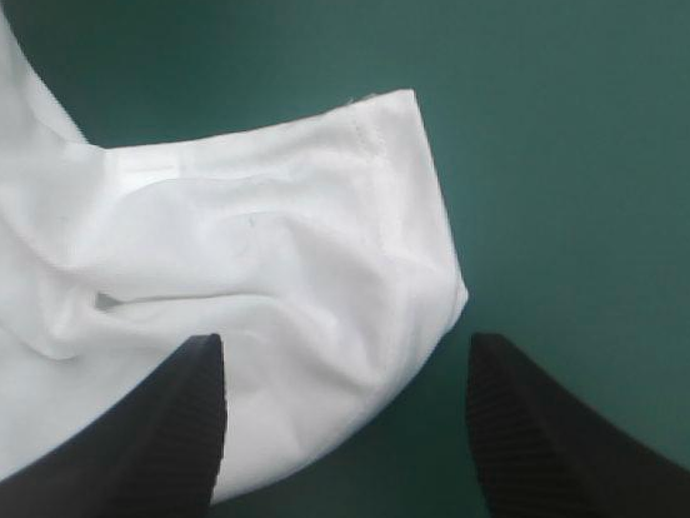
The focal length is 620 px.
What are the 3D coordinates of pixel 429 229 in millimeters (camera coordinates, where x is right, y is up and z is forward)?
(27, 10, 199)

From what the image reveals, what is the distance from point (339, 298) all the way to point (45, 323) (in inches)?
3.84

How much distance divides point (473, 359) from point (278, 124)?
0.428 feet

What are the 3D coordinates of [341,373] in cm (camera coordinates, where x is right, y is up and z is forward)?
(-0.1, -3.5, 19.0)

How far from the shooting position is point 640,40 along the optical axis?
0.681 ft

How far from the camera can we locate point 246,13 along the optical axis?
227mm

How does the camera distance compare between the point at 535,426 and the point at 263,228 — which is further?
the point at 263,228

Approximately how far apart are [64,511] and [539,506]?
6.0 cm

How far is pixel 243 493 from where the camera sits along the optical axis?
196mm

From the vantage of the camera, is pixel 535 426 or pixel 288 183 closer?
pixel 535 426

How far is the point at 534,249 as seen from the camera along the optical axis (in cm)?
20.2

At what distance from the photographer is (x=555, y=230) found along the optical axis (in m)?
0.20

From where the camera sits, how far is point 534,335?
198 mm

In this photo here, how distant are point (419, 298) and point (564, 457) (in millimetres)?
113

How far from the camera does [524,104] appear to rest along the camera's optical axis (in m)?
0.21

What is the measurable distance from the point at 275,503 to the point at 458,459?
0.06 meters

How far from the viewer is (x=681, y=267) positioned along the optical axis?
196 millimetres

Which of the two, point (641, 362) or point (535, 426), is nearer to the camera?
point (535, 426)

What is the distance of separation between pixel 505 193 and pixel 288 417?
100 millimetres

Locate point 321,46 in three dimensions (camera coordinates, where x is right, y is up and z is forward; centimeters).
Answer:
(-0.8, 7.8, 22.2)

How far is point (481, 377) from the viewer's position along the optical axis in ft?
0.37
